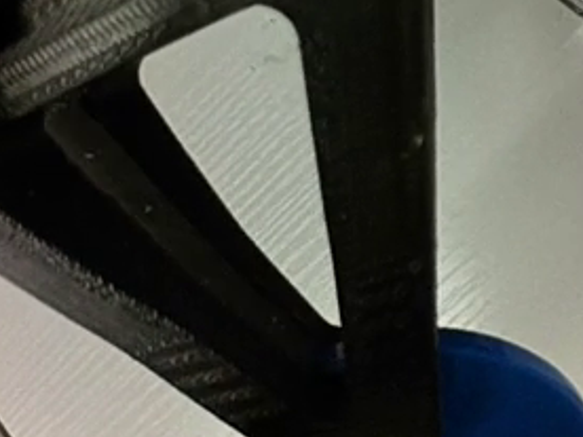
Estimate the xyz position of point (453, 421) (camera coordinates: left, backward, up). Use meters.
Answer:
(-0.020, -0.088, -0.026)

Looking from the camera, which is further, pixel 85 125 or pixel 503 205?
pixel 503 205

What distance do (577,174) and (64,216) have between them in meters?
0.158

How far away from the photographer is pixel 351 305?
0.244 feet

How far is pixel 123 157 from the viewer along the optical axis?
91 mm

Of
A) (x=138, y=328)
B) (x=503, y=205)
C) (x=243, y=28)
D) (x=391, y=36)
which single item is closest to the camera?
(x=391, y=36)

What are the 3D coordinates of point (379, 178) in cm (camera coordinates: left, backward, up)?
(-0.8, -6.4, 0.4)

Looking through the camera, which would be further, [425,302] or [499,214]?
[499,214]

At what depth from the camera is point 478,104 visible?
7.94 inches

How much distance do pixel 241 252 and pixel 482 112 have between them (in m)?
0.127

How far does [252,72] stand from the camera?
22.6 cm

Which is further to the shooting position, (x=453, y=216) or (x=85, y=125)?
(x=453, y=216)

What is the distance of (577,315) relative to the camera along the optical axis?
19.6cm

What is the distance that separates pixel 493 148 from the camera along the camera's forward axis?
0.660 feet

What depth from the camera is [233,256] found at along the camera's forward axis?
3.73 inches

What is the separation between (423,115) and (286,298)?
0.043m

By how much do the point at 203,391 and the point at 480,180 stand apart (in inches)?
5.49

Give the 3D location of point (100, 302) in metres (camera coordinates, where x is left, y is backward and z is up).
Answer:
(0.020, -0.076, -0.009)

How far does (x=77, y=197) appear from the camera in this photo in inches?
3.12

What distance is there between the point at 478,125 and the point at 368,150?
14.9 cm

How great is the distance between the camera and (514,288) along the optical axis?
0.663 feet

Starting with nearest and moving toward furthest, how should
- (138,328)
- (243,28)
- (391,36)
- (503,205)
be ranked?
(391,36) < (138,328) < (503,205) < (243,28)
